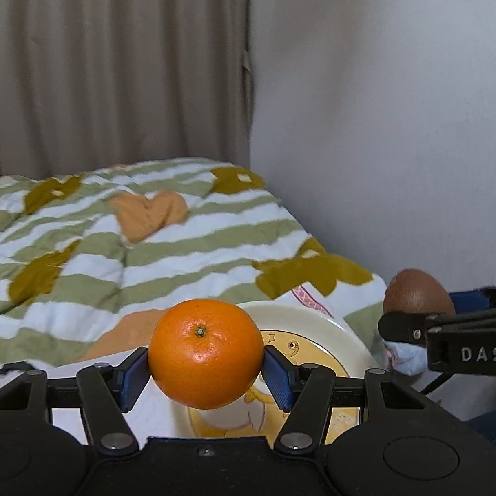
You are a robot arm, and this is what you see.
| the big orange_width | 52 millimeters |
